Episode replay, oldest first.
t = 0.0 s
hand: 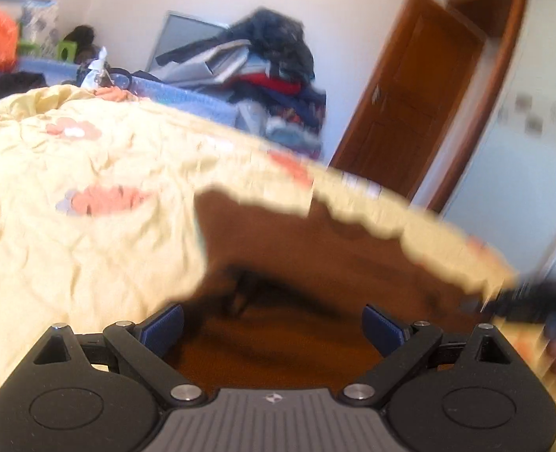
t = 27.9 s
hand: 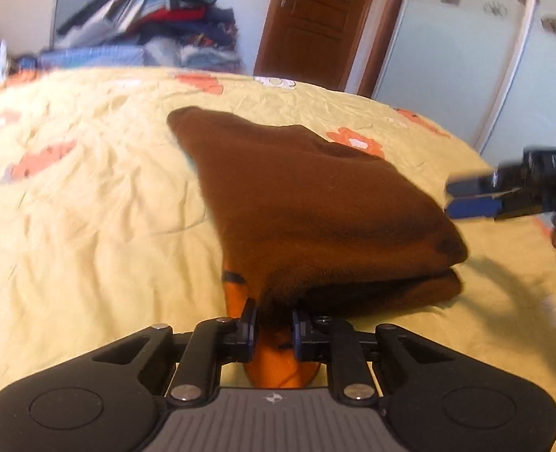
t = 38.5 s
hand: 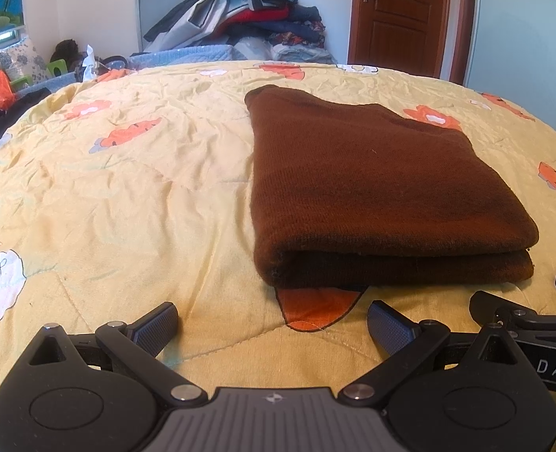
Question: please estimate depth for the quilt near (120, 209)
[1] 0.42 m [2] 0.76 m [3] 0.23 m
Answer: 3

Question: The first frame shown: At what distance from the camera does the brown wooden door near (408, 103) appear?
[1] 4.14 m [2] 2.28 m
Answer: 2

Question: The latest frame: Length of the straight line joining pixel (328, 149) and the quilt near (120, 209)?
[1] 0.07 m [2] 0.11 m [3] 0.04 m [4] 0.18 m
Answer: 4

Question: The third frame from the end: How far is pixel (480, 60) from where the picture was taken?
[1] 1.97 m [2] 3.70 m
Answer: 1

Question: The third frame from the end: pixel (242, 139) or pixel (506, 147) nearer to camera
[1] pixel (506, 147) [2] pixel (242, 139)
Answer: 2

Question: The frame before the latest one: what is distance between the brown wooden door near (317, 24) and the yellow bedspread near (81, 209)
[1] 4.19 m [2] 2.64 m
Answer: 2

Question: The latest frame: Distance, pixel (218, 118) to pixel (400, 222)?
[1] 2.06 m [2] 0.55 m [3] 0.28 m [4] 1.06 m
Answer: 3

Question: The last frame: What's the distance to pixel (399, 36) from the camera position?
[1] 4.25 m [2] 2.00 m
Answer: 2

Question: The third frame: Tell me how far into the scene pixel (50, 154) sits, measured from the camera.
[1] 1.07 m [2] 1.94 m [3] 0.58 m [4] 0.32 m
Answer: 4

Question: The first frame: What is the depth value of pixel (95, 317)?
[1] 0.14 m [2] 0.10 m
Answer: 1

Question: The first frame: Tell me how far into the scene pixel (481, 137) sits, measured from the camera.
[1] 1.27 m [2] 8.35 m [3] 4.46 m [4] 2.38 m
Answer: 1

